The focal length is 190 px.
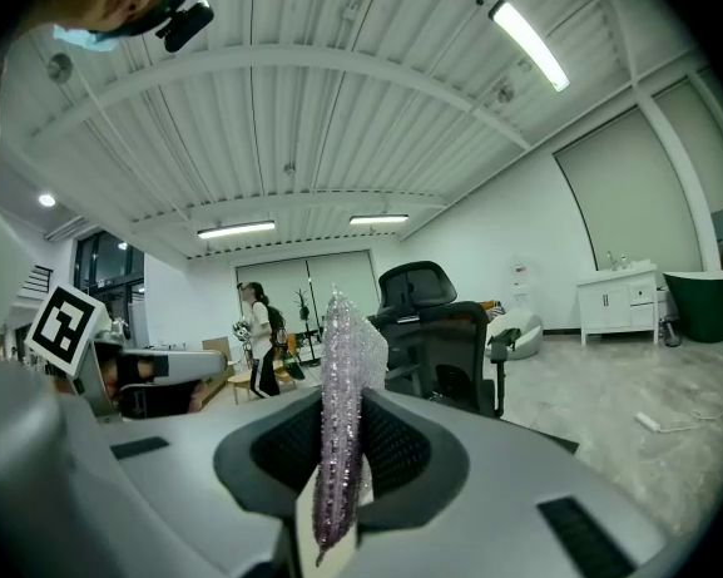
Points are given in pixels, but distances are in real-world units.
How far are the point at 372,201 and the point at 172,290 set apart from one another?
4.481 m

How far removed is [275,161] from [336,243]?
2.801 m

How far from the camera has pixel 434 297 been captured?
2.263ft

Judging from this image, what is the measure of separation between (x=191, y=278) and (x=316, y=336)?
3.270 m

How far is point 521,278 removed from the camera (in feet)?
8.421

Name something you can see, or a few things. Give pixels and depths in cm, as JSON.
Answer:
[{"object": "glittery purple scrubber", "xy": [338, 413], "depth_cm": 8.2}]

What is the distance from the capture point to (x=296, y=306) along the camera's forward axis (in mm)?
4182

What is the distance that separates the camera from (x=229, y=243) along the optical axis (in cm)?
342.4

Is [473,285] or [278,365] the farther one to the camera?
[473,285]

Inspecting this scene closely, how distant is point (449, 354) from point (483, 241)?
3.298 metres

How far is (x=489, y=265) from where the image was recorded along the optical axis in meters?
3.089

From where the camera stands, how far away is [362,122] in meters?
1.635

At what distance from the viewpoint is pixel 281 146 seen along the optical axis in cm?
166.9

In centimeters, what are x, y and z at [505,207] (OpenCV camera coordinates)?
(242.9, -137.3, 266.1)

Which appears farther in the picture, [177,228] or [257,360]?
[177,228]

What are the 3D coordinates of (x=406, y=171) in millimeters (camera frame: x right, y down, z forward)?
(708, -1804, 2631)

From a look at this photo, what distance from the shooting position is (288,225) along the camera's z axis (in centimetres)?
345.5

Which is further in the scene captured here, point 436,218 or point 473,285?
point 436,218
